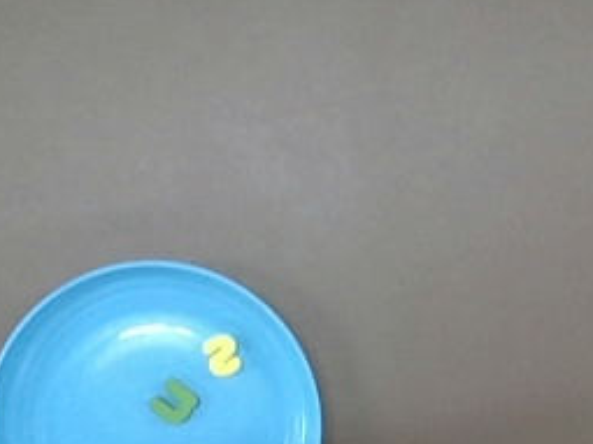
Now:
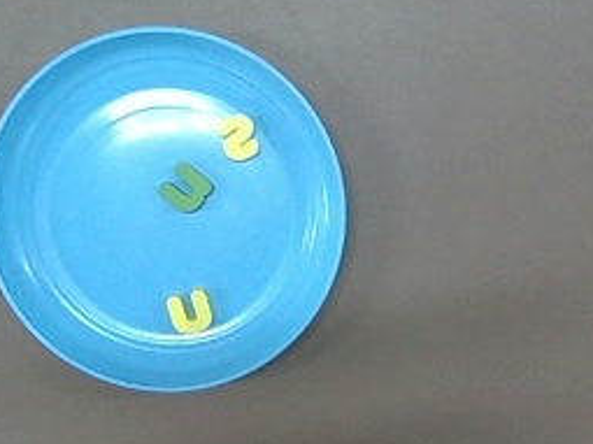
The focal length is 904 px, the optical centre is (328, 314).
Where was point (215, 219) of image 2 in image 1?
[201, 429]
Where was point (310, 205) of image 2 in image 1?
[289, 416]
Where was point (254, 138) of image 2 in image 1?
[237, 355]
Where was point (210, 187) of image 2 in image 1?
[196, 400]
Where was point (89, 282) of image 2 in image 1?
out of view
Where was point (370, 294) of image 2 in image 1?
out of view
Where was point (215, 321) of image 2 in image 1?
out of view
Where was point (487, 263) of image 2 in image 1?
out of view
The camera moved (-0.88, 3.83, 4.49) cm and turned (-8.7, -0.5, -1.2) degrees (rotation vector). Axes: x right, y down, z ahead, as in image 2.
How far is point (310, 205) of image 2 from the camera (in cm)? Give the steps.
In image 1: (289, 416)
Lens distortion: small
Corrected for the turn = (289, 416) rotated by (8.7, 0.5, 1.2) degrees = (296, 278)
Disparity in y = 278 - 205 = 73 px
Pixels from centre = 278 - 314 = -36 px
Depth = (focal length · move down - pixels from centre · move ahead) / disparity = (904 · 3.83 - (-36) · 4.49) / 73 = (3462.32 - (-161.64)) / 73 = 3623.96 / 73 = 49.6 cm
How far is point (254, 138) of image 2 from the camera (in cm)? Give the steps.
In image 1: (237, 355)
Lens distortion: small
Corrected for the turn = (237, 355) rotated by (8.7, 0.5, 1.2) degrees = (245, 216)
Disparity in y = 216 - 138 = 78 px
Pixels from centre = 216 - 314 = -98 px
Depth = (focal length · move down - pixels from centre · move ahead) / disparity = (904 · 3.83 - (-98) · 4.49) / 78 = (3462.32 - (-440.02)) / 78 = 3902.34 / 78 = 50.0 cm
